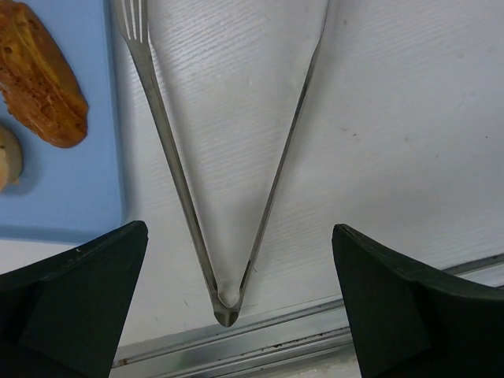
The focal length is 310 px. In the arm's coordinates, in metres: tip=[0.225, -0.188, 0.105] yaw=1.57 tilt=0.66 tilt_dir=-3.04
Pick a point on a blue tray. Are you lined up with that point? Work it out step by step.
Blue tray: at (67, 200)
Going straight down, the gripper lands at: (251, 189)
Error right in the image ≈ -0.155 m
Error up in the image ≈ -0.014 m
Image right, in the arm's axes = (cos(yaw), sin(yaw)) = (cos(1.57), sin(1.57)) = (0.001, 1.000)
Image up, in the arm's axes = (-sin(yaw), cos(yaw)) = (-1.000, 0.001)
Move = error right * image right + error up * image up = -0.155 * (0.001, 1.000) + (-0.014) * (-1.000, 0.001) = (0.014, -0.155) m
New position = tip + move = (0.225, -0.188) + (0.014, -0.155) = (0.239, -0.343) m
Distance to move = sqrt(0.014^2 + (-0.155)^2) = 0.156 m
Lined up (within 0.02 m)? 0.156 >= 0.02, so no
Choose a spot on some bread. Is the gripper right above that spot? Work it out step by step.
Bread: at (39, 86)
Going straight down, the gripper lands at: (251, 189)
Error right in the image ≈ -0.145 m
Error up in the image ≈ 0.074 m
Image right, in the arm's axes = (cos(yaw), sin(yaw)) = (cos(1.57), sin(1.57)) = (0.001, 1.000)
Image up, in the arm's axes = (-sin(yaw), cos(yaw)) = (-1.000, 0.001)
Move = error right * image right + error up * image up = -0.145 * (0.001, 1.000) + 0.074 * (-1.000, 0.001) = (-0.074, -0.145) m
New position = tip + move = (0.225, -0.188) + (-0.074, -0.145) = (0.151, -0.333) m
Distance to move = sqrt((-0.074)^2 + (-0.145)^2) = 0.163 m
Lined up (within 0.02 m)? 0.163 >= 0.02, so no
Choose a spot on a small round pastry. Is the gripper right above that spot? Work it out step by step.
Small round pastry: at (11, 153)
Going straight down, the gripper lands at: (251, 189)
Error right in the image ≈ -0.183 m
Error up in the image ≈ 0.026 m
Image right, in the arm's axes = (cos(yaw), sin(yaw)) = (cos(1.57), sin(1.57)) = (0.001, 1.000)
Image up, in the arm's axes = (-sin(yaw), cos(yaw)) = (-1.000, 0.001)
Move = error right * image right + error up * image up = -0.183 * (0.001, 1.000) + 0.026 * (-1.000, 0.001) = (-0.026, -0.183) m
New position = tip + move = (0.225, -0.188) + (-0.026, -0.183) = (0.199, -0.371) m
Distance to move = sqrt((-0.026)^2 + (-0.183)^2) = 0.185 m
Lined up (within 0.02 m)? 0.185 >= 0.02, so no
